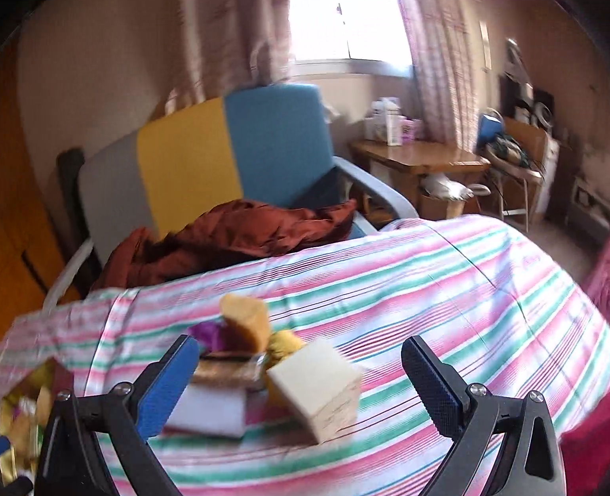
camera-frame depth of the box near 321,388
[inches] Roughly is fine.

It's roughly 6 inches from the lens.

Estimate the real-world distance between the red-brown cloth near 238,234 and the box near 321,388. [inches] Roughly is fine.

My estimate is 17 inches.

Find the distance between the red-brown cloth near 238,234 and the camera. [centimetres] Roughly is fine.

Looks like 53 centimetres.

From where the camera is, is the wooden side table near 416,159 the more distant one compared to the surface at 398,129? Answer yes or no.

No.

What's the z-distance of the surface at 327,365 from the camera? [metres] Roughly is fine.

Looks like 0.17 metres.

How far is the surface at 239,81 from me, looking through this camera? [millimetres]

842 millimetres or so.

